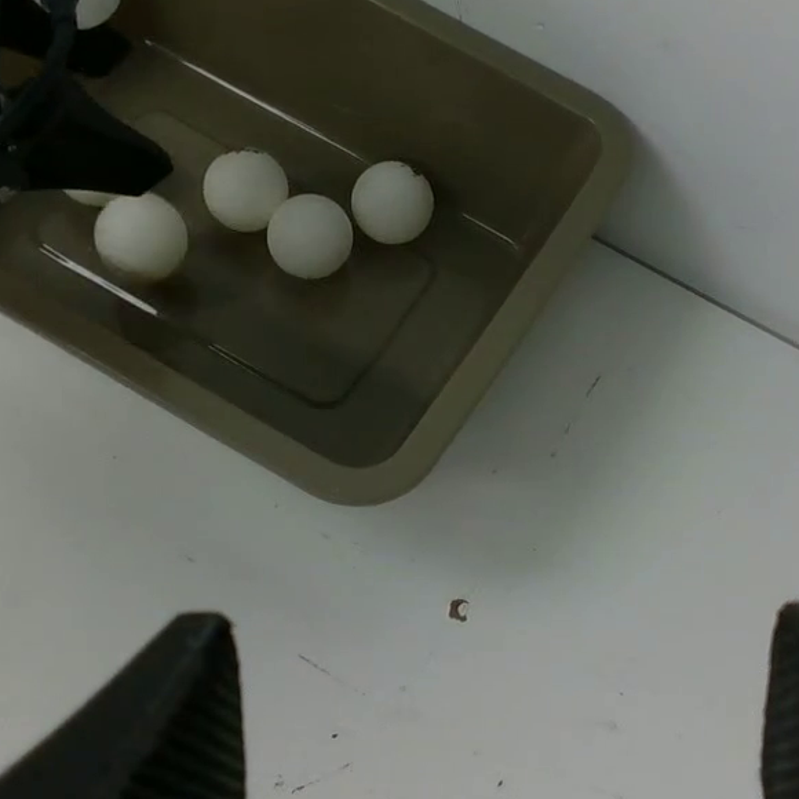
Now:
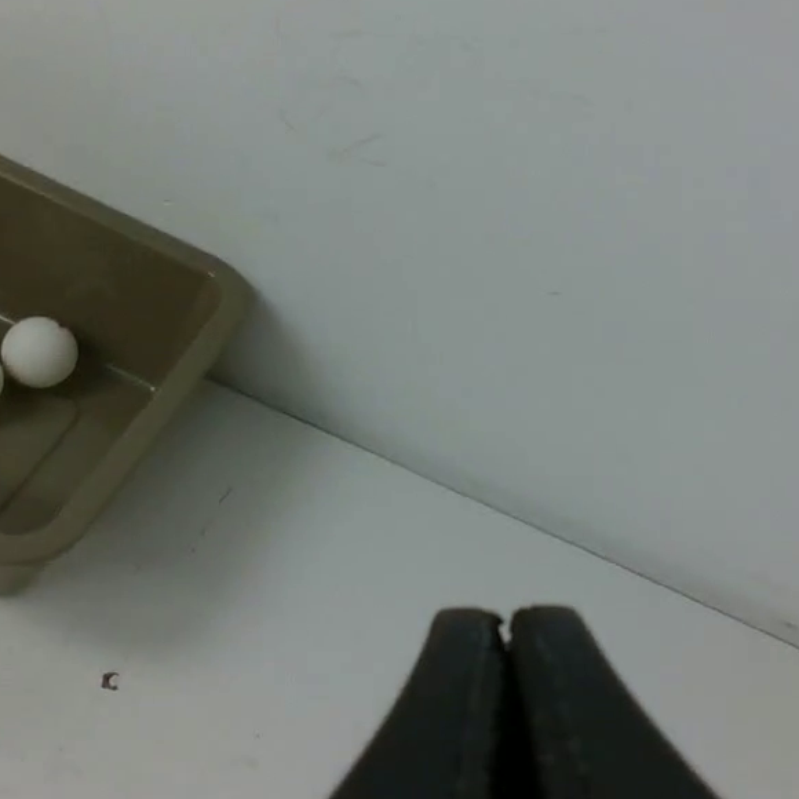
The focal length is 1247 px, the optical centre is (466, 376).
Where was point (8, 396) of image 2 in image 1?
[358, 254]
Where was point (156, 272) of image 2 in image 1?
[527, 112]
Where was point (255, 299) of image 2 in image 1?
[644, 147]
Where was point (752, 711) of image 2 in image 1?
out of view
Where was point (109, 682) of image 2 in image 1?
[457, 611]
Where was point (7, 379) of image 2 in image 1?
[357, 236]
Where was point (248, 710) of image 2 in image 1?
[612, 654]
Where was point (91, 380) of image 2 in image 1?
[447, 233]
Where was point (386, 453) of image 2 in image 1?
[790, 336]
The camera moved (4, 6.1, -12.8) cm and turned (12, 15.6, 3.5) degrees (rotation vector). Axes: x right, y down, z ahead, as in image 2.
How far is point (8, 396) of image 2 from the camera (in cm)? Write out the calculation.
In image 1: (358, 254)
Lens distortion: small
Without the rotation = (358, 254) rotated by (-12, -15.6, -3.5) degrees = (-3, 537)
Shift in y = 537 - 396 = 141 px
Pixels from centre = 537 - 376 = 161 px
Depth = (focal length · move down - pixels from centre · move ahead) / shift = (1247 · 6.1 - 161 · (-12.8)) / 141 = (7606.7 - (-2060.8)) / 141 = 9667.5 / 141 = 68.6 cm
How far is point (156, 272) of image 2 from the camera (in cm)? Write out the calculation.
In image 1: (527, 112)
Lens distortion: small
Without the rotation = (527, 112) rotated by (-12, -15.6, -3.5) degrees = (176, 382)
Shift in y = 382 - 272 = 110 px
Pixels from centre = 382 - 376 = 6 px
Depth = (focal length · move down - pixels from centre · move ahead) / shift = (1247 · 6.1 - 6 · (-12.8)) / 110 = (7606.7 - (-76.8)) / 110 = 7683.5 / 110 = 69.8 cm
